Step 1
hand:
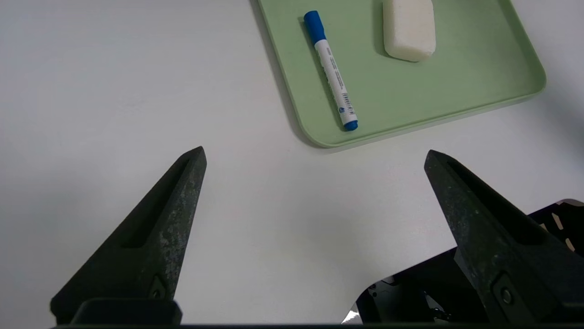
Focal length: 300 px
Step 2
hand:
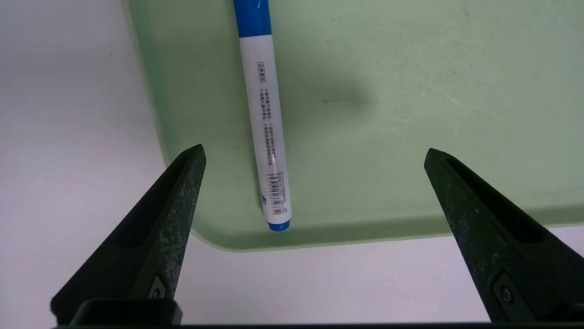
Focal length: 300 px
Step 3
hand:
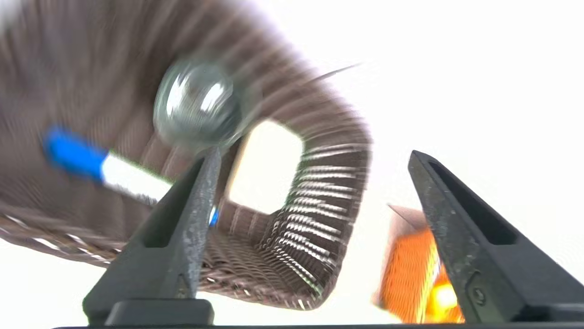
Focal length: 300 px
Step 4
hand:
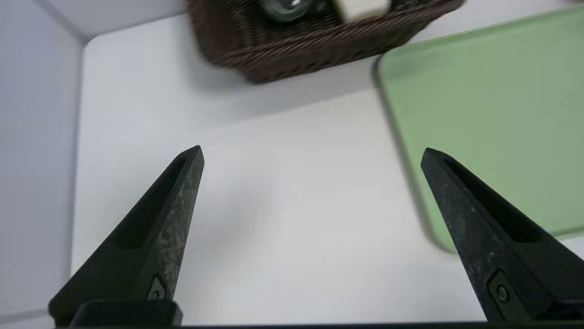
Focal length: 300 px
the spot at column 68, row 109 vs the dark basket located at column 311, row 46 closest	the dark basket located at column 311, row 46
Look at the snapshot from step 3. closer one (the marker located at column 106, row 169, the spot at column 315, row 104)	the marker located at column 106, row 169
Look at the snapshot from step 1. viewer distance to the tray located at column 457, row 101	37.8 centimetres
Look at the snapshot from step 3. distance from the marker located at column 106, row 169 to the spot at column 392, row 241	46.0 centimetres
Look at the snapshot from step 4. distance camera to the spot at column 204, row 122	40.7 centimetres
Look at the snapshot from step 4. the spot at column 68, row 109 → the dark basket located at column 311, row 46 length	36.3 centimetres
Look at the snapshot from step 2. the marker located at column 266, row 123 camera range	14.8 centimetres
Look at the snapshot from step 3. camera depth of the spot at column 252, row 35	25.4 centimetres
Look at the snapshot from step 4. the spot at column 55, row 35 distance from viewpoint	43.0 centimetres
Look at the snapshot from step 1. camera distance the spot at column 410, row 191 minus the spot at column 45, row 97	6.8 centimetres
